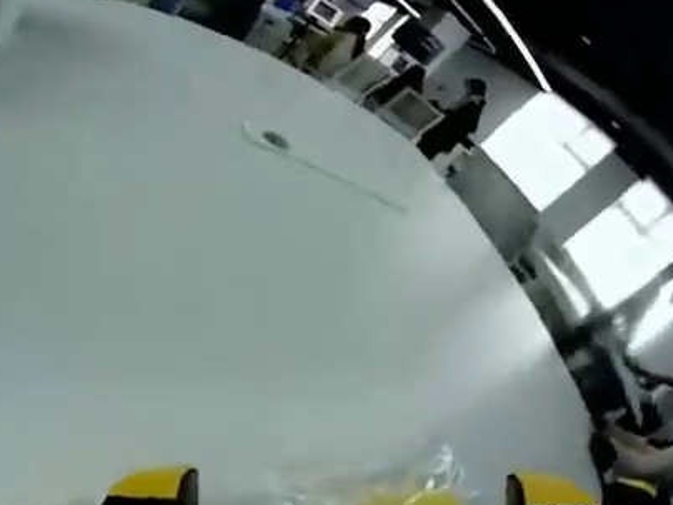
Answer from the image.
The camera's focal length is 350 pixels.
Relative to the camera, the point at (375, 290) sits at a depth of 32.8 centimeters.
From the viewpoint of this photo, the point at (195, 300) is 19.4 centimeters away.
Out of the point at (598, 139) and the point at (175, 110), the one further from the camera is the point at (598, 139).
